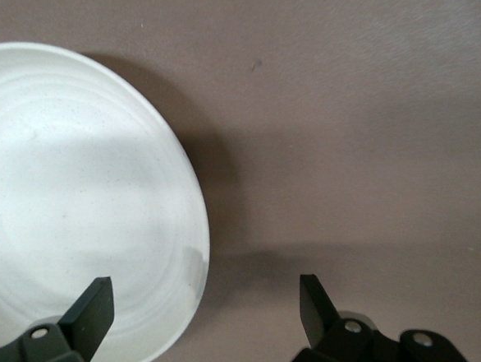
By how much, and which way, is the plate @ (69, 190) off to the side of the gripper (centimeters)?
8.6 cm to the left.

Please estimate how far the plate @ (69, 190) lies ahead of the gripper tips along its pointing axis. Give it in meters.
0.036 m.

